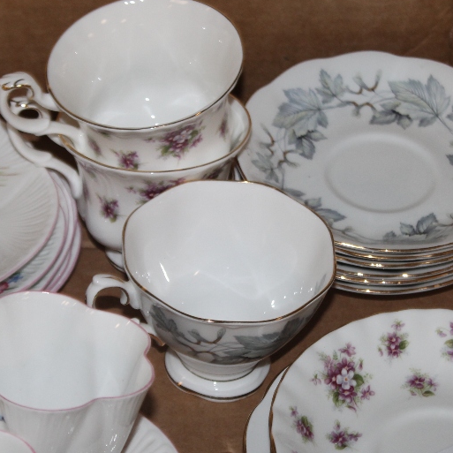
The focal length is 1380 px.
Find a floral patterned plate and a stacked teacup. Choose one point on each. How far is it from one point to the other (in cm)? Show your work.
Floral patterned plate: at (390, 150), depth: about 69.0 cm
Stacked teacup: at (135, 104), depth: about 67.4 cm
Offset across the image: about 12.8 cm
Depth offset = 69.0 - 67.4 = 1.6 cm
Distance = sqrt(offset across the image^2 + depth offset^2) = sqrt(12.8^2 + 1.6^2) = 12.9 cm
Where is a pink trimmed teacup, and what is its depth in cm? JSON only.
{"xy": [47, 381], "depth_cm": 57.3}
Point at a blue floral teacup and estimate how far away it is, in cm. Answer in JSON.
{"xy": [222, 278], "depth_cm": 63.7}
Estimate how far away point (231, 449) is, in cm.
60.6
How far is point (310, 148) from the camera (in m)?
0.687
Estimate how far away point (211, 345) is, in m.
0.570
